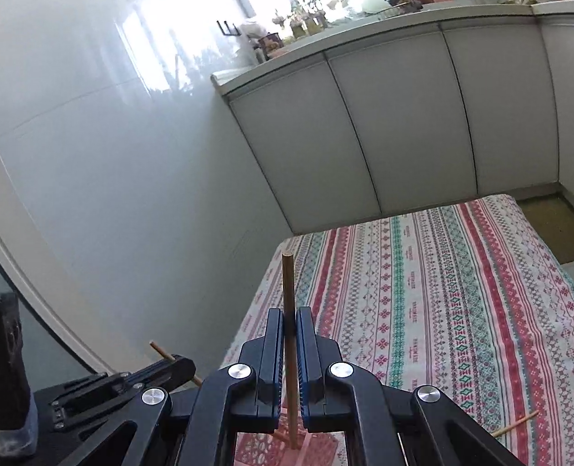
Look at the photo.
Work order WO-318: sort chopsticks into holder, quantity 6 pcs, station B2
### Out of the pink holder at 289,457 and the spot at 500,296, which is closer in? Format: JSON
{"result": "pink holder at 289,457"}

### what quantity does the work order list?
The work order lists 6 pcs.

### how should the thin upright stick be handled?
Grip gently, avoid bending it

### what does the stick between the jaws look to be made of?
Wood or bamboo

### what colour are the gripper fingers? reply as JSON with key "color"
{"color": "black"}

